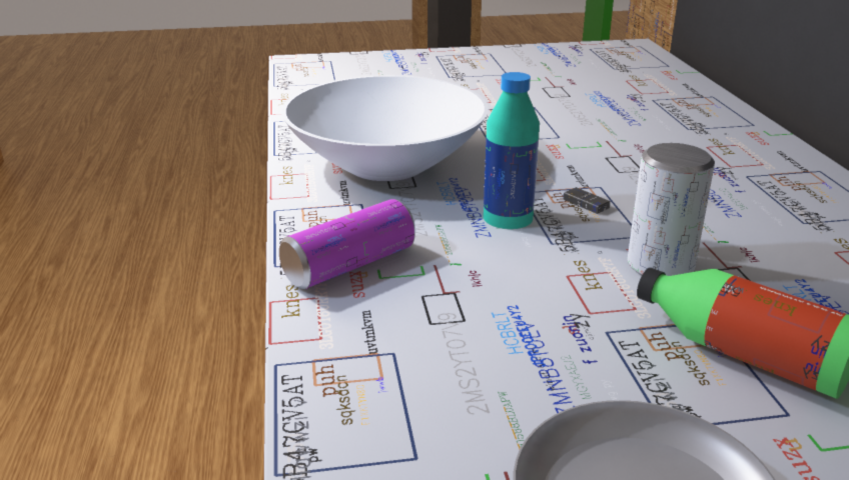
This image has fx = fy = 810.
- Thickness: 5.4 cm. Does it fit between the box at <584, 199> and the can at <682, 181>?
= yes
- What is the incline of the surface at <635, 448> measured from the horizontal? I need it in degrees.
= 0
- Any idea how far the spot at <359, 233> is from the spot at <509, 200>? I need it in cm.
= 17.9
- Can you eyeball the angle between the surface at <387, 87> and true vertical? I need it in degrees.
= 33
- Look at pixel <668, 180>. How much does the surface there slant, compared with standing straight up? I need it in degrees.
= 0
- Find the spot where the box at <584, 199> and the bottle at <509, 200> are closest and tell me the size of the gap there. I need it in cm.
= 5.4
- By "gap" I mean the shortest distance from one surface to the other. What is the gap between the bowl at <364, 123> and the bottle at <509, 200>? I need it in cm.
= 5.0
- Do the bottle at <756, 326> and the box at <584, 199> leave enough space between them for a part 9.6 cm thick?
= yes
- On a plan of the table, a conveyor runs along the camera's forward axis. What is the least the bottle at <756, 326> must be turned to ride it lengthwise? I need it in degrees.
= 50
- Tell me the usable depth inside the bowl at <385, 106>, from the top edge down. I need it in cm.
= 7.6
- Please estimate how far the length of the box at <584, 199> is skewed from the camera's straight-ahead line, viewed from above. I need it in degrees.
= 41
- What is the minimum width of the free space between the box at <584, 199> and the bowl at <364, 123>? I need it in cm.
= 12.6
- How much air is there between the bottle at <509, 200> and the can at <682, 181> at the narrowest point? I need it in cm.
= 11.8
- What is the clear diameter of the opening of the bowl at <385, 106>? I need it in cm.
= 24.3
